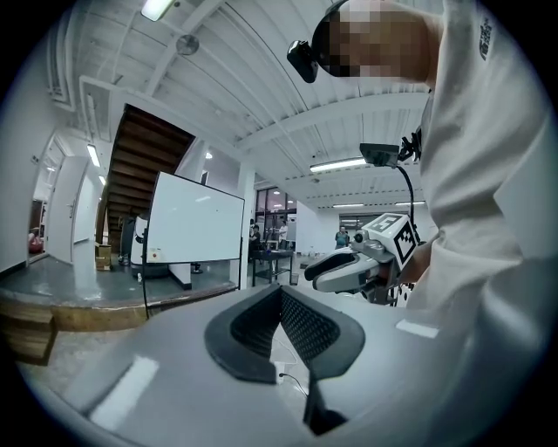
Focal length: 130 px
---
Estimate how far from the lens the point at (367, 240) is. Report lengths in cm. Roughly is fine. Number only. 20
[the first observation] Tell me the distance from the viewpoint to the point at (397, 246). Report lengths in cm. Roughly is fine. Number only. 15
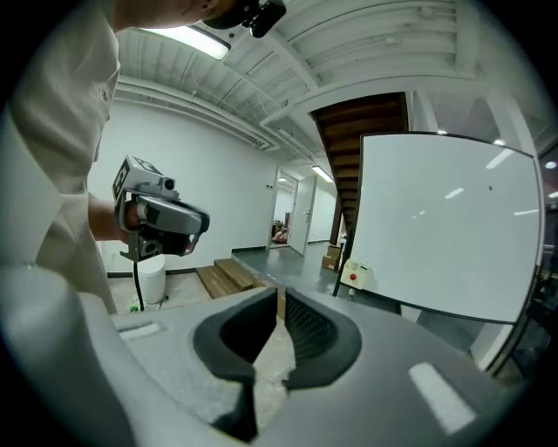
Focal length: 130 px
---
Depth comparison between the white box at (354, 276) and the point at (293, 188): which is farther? point at (293, 188)
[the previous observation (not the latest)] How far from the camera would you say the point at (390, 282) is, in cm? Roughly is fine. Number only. 15
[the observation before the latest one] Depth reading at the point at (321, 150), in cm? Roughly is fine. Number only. 239
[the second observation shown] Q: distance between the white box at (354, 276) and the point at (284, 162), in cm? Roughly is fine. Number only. 326
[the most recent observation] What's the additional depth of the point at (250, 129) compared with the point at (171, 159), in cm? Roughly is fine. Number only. 41
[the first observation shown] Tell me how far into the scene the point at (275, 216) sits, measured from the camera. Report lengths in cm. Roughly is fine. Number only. 473
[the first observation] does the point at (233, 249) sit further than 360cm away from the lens No.
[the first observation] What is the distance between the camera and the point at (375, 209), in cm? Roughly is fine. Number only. 438
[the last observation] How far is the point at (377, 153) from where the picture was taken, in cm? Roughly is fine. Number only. 57
